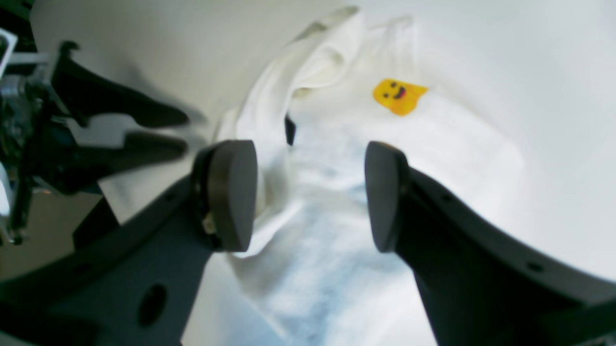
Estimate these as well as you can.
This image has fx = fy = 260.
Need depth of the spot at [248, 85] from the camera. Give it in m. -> 0.279m.
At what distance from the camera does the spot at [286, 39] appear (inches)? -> 10.8in.
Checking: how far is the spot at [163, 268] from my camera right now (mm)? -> 66mm.
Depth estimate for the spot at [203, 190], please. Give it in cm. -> 8.1cm.
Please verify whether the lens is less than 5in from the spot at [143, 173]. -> No.
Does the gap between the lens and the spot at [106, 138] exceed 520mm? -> No.
